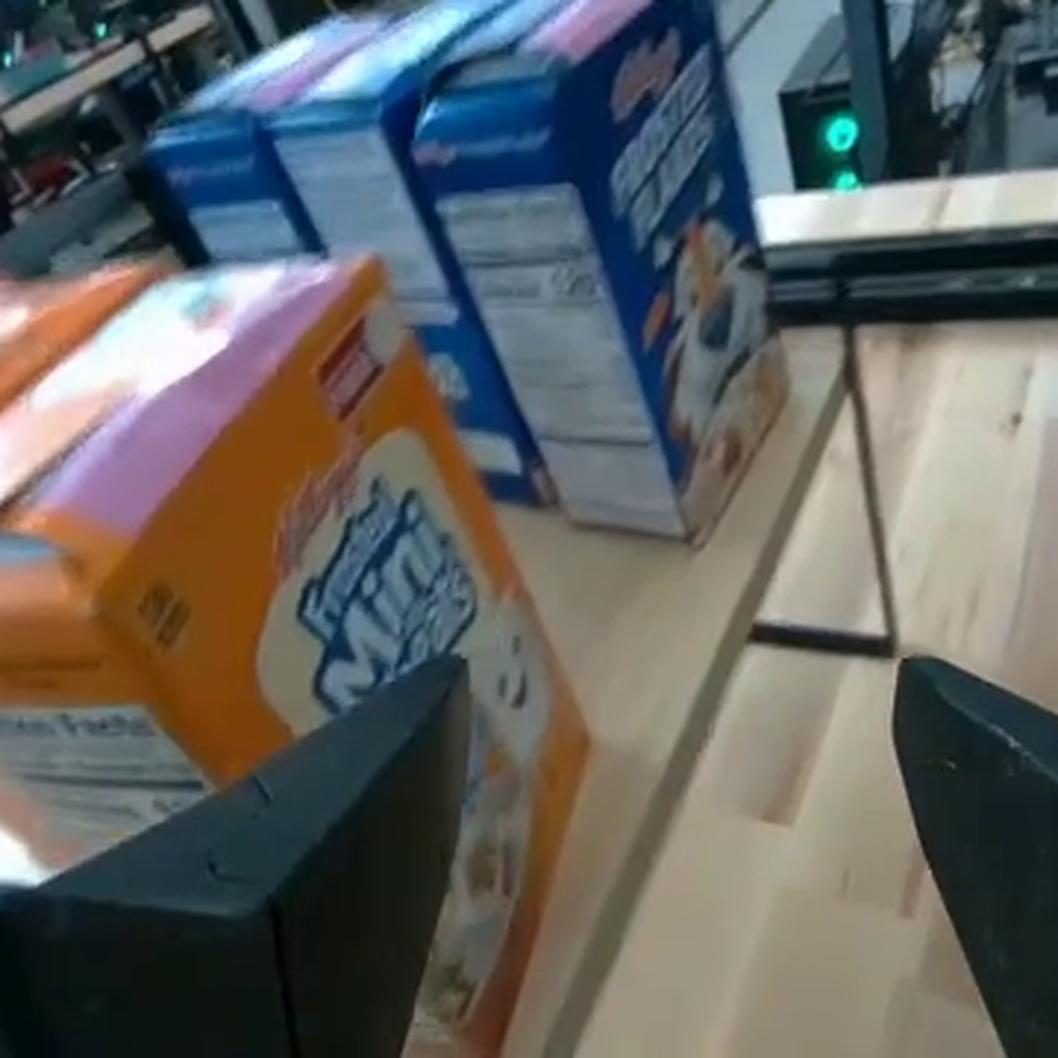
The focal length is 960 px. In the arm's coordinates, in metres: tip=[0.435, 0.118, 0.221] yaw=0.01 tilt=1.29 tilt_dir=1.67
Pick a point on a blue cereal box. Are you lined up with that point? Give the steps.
Blue cereal box: at (345, 130)
Going straight down, the gripper lands: below the picture
Offset right in the picture ≈ -0.058 m
Offset up in the picture ≈ 0.146 m
Picture right, in the arm's axes = (cos(yaw), sin(yaw)) = (cos(0.01), sin(0.01)) = (1.000, 0.010)
Picture up, in the arm's axes = (-sin(yaw), cos(yaw)) = (-0.010, 1.000)
Move = offset right × picture right + offset up × picture up = -0.058 × (1.000, 0.010) + 0.146 × (-0.010, 1.000) = (-0.059, 0.145) m
Goal = tip + move = (0.435, 0.118) + (-0.059, 0.145) = (0.376, 0.263) m
Length of the move = √((-0.059)² + 0.145²) = 0.157 m
Lined up (within 0.02 m)? 0.157 ≥ 0.02, so no
